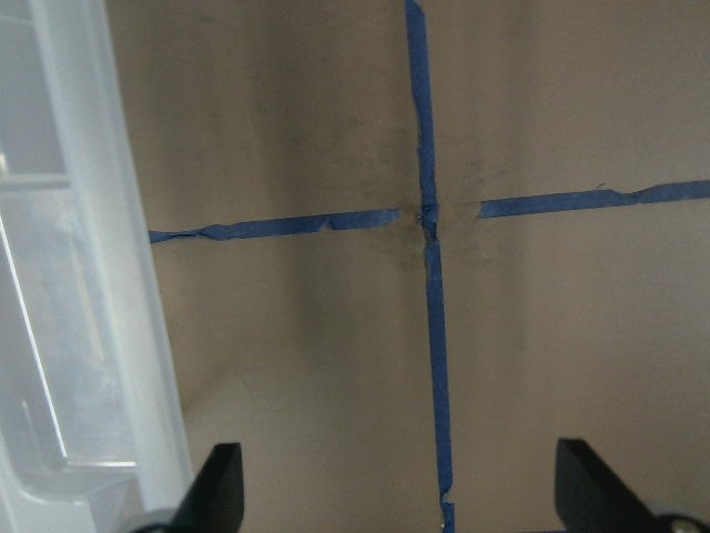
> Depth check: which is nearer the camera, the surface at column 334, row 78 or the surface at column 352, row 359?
the surface at column 334, row 78
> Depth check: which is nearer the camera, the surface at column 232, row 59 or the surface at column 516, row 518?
the surface at column 232, row 59
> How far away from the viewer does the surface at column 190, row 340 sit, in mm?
~325 millimeters
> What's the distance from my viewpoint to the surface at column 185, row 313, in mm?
~320 millimeters
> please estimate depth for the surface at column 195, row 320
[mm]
~321 millimeters
